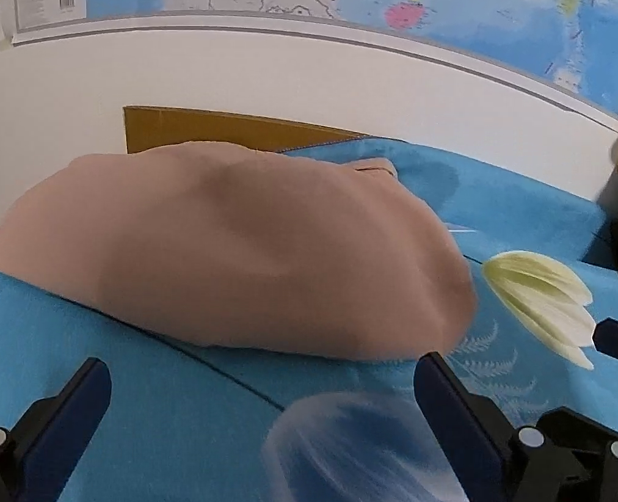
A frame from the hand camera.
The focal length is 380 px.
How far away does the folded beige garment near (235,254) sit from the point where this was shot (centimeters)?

~20.4cm

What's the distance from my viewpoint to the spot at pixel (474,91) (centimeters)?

~32.6cm

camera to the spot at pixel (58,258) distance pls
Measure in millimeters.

~206mm

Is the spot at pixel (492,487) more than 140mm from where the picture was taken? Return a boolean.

False

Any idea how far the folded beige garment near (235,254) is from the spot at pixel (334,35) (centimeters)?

~24.5cm

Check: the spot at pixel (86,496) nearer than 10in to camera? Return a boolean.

True

